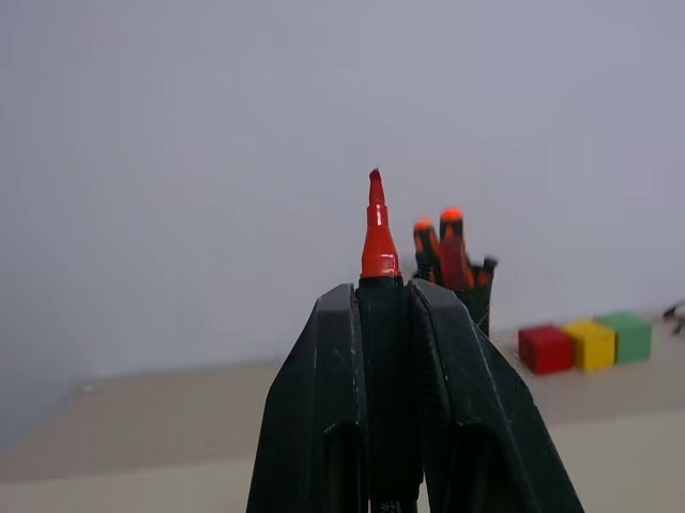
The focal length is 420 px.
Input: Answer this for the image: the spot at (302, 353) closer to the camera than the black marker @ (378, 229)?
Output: Yep
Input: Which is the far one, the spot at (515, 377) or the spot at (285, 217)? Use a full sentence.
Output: Of the pair the spot at (515, 377) and the spot at (285, 217), the one farther out is the spot at (285, 217).
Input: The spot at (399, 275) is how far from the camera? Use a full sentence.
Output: The distance from the camera to the spot at (399, 275) is 98 mm.
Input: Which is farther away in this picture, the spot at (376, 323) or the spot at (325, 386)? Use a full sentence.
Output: Of the spot at (376, 323) and the spot at (325, 386), the one farther from the camera is the spot at (376, 323).
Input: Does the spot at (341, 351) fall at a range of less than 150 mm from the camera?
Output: Yep
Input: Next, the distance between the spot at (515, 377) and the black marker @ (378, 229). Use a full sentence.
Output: As the crow flies, the spot at (515, 377) to the black marker @ (378, 229) is 49 mm.
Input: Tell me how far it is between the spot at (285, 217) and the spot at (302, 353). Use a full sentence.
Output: The distance from the spot at (285, 217) to the spot at (302, 353) is 467 mm.
